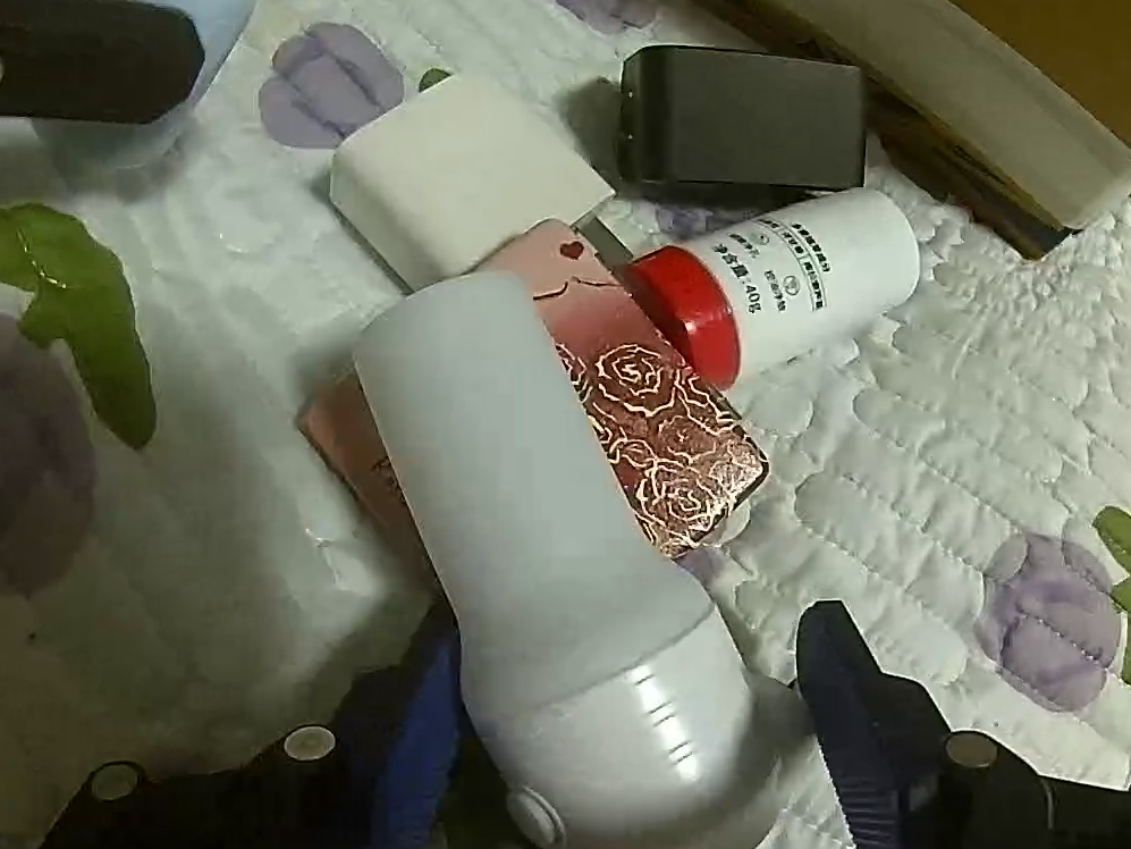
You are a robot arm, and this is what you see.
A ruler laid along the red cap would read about 3.1 cm.
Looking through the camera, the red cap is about 14.3 cm away.
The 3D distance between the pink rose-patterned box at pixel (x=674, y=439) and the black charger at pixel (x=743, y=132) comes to 9.0 cm.
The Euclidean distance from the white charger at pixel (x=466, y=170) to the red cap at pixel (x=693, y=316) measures 6.1 cm.
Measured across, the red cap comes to 1.5 cm.
